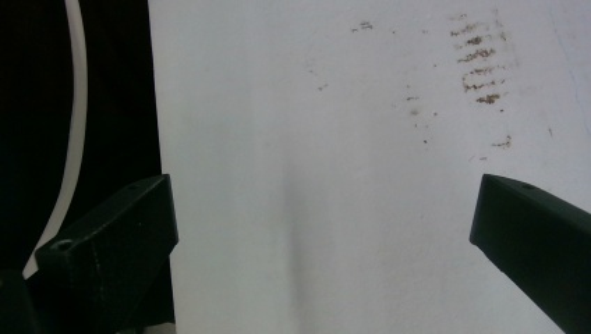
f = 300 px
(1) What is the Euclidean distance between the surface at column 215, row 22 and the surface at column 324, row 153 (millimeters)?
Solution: Close to 130 mm.
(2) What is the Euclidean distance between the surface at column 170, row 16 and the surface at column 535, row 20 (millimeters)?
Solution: Close to 272 mm.
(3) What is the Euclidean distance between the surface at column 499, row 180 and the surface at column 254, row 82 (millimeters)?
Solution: Close to 174 mm.
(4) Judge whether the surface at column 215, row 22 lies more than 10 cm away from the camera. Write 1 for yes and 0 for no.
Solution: 1
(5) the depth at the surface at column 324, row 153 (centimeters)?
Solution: I'd say 21.2 cm.
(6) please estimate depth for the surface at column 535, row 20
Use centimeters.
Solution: Roughly 22.0 cm from the viewpoint.
